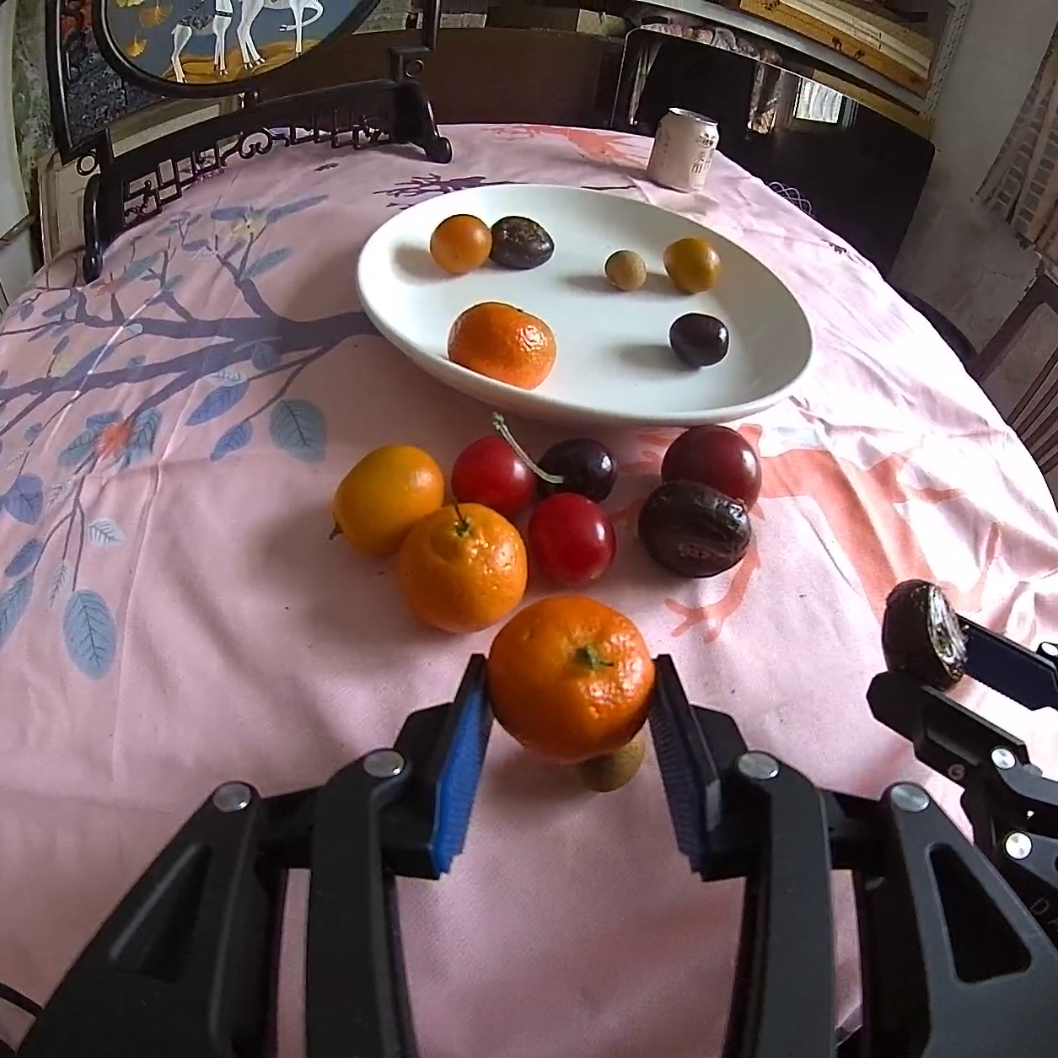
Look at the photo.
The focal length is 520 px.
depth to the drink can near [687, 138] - 408mm
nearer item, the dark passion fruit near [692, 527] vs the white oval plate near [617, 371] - the dark passion fruit
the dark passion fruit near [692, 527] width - 39mm
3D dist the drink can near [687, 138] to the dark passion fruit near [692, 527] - 475mm
